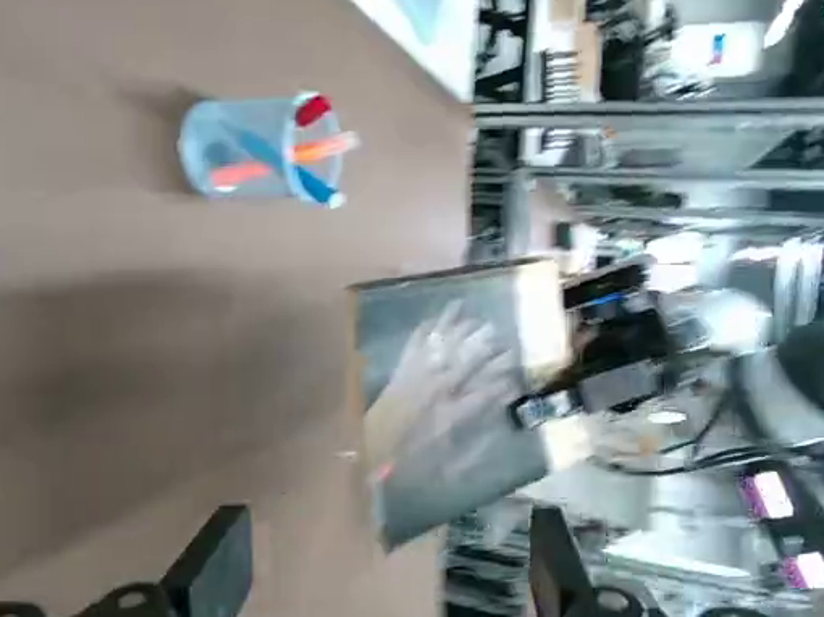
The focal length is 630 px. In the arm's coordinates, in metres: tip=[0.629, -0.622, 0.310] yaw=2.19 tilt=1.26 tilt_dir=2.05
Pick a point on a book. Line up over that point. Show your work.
Book: at (448, 396)
Going straight down, the gripper lands: left of the picture
Error right in the picture ≈ 0.268 m
Error up in the picture ≈ -0.072 m
Picture right, in the arm's axes = (cos(yaw), sin(yaw)) = (cos(2.19), sin(2.19)) = (-0.580, 0.814)
Picture up, in the arm's axes = (-sin(yaw), cos(yaw)) = (-0.814, -0.580)
Move = error right × picture right + error up × picture up = 0.268 × (-0.580, 0.814) + (-0.072) × (-0.814, -0.580) = (-0.097, 0.260) m
New position = tip + move = (0.629, -0.622) + (-0.097, 0.260) = (0.532, -0.362) m
Distance to move = √((-0.097)² + 0.260²) = 0.278 m
Lined up before the move (within 0.02 m)? 0.278 ≥ 0.02, so no
